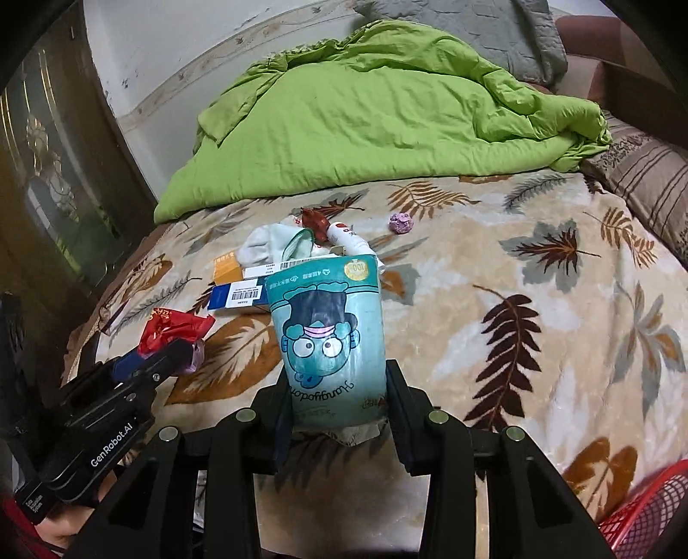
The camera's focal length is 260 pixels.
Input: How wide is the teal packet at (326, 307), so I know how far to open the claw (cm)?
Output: 4.2 centimetres wide.
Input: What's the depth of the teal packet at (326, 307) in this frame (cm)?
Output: The camera is 10.5 centimetres from the teal packet at (326, 307).
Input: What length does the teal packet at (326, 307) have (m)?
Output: I'd guess 0.070 metres.
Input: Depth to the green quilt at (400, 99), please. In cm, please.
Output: About 47.8 centimetres.
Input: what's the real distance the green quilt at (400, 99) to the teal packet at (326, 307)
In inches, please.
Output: About 24.2 inches apart.
